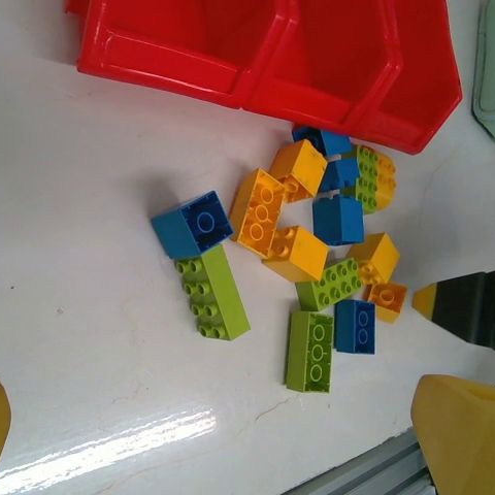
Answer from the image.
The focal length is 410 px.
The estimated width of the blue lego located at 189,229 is 0.032 meters.
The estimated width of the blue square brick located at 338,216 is 0.043 meters.
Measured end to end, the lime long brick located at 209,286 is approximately 0.059 meters.
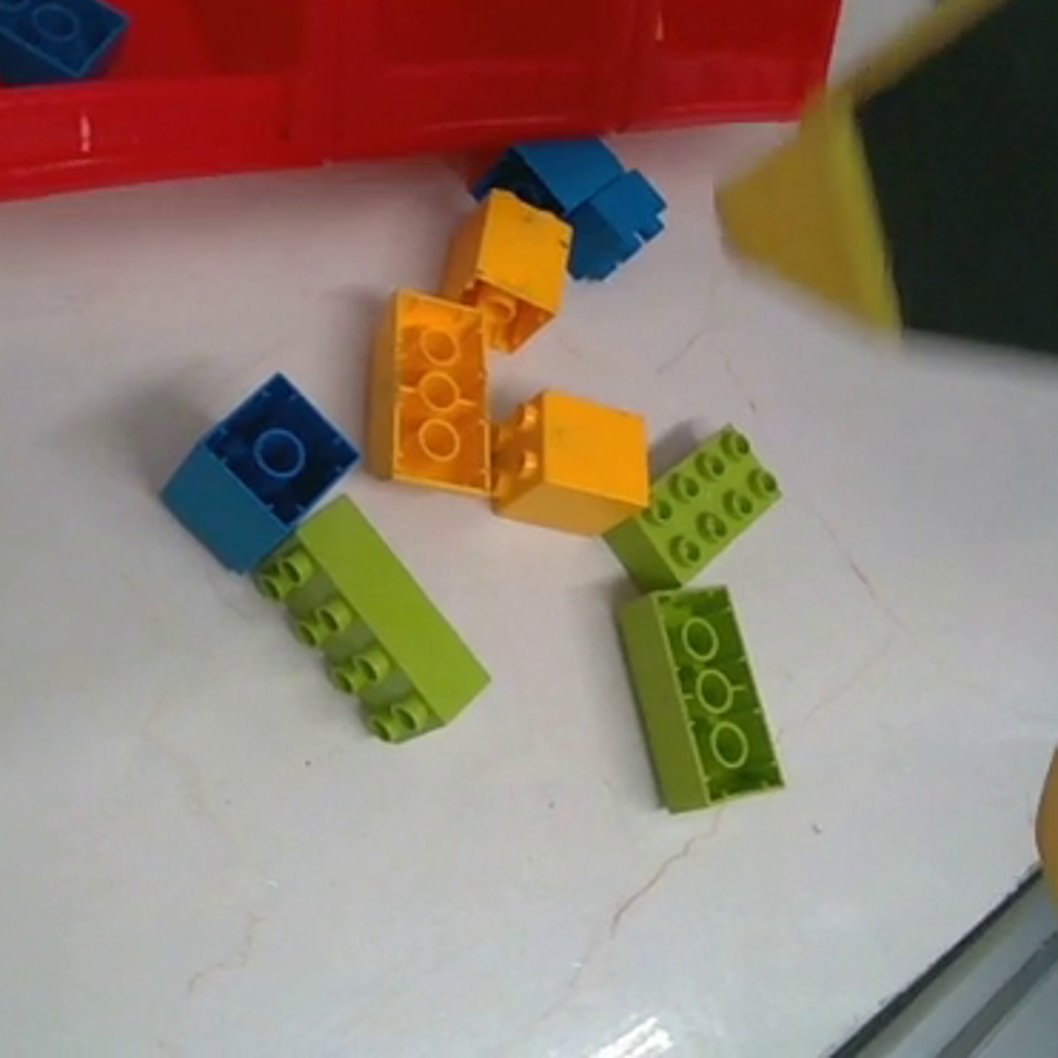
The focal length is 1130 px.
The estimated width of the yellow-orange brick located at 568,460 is 0.047 meters.
